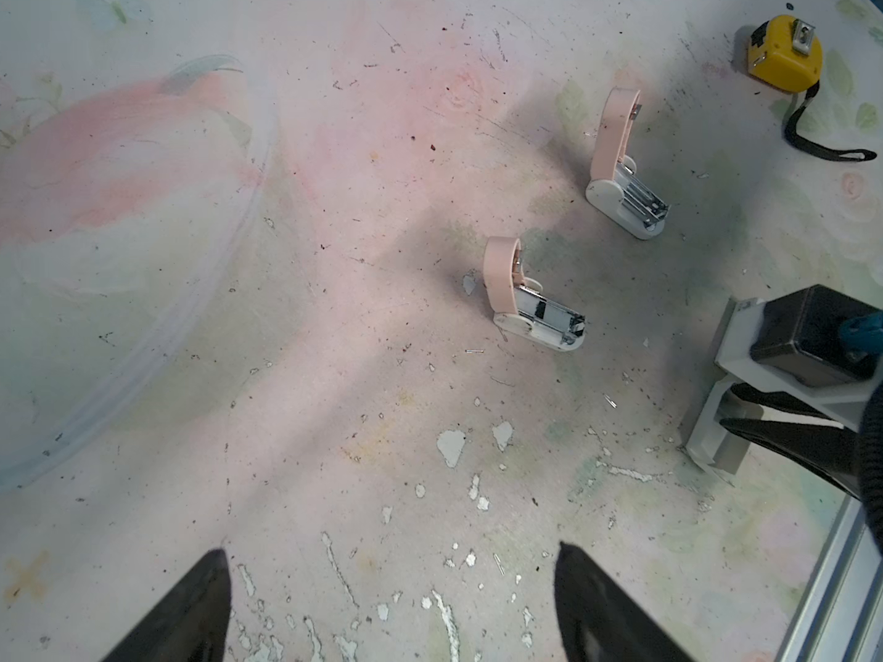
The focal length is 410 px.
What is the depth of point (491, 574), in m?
0.251
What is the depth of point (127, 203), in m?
0.249
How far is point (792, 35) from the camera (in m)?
0.349
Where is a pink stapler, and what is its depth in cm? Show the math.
Pixel: (617, 193)
Edges: (604, 109), (636, 236)
Size in pixels = sqrt((636 - 604)**2 + (236 - 109)**2) = 131 px
Physical size ~ 9.3 cm
Distance = focal length * physical size / size in pixels = 410 * 9.3 / 131 = 29.1 cm
